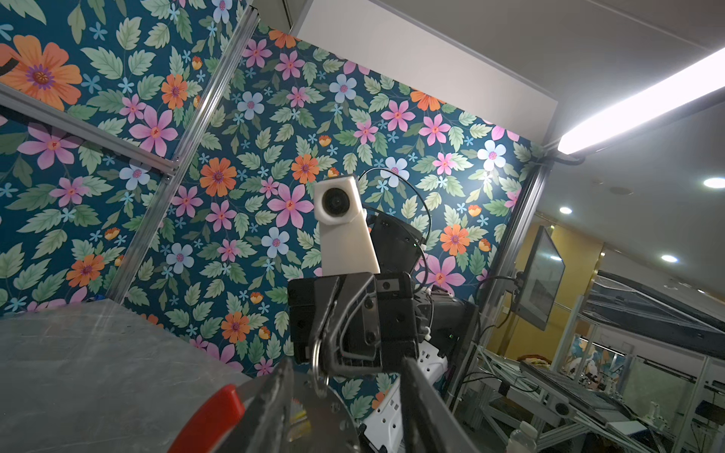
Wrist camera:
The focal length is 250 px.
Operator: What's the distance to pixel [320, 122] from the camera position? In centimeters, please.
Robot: Approximately 79.0 centimeters.
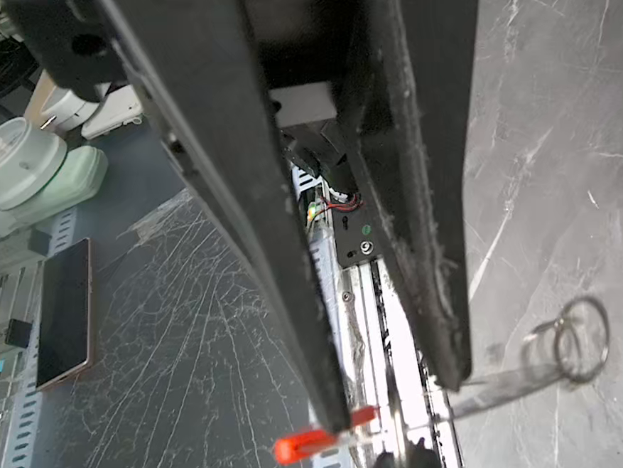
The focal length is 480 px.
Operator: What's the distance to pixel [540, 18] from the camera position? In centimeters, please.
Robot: Approximately 48.8 centimeters.
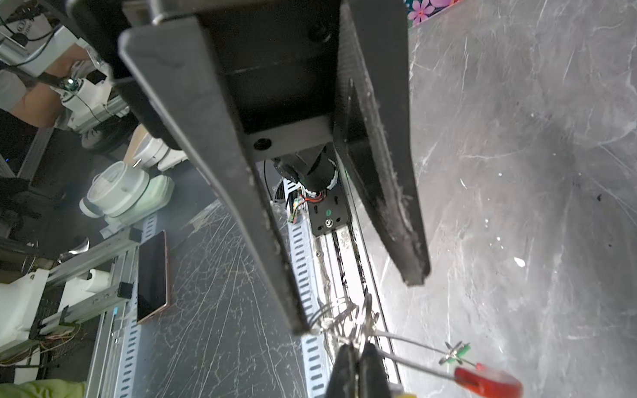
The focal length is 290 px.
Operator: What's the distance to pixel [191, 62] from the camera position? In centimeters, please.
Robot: Approximately 7.6 centimeters.
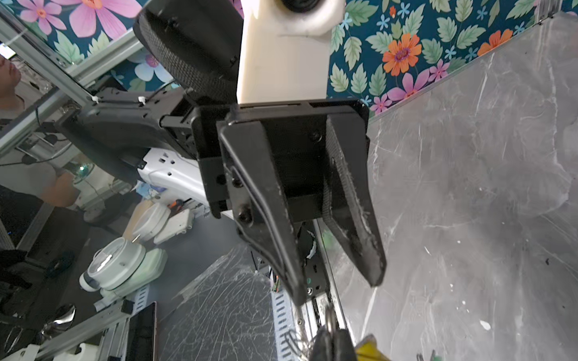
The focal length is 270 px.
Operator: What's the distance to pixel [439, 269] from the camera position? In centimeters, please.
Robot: Approximately 39.5 centimeters.
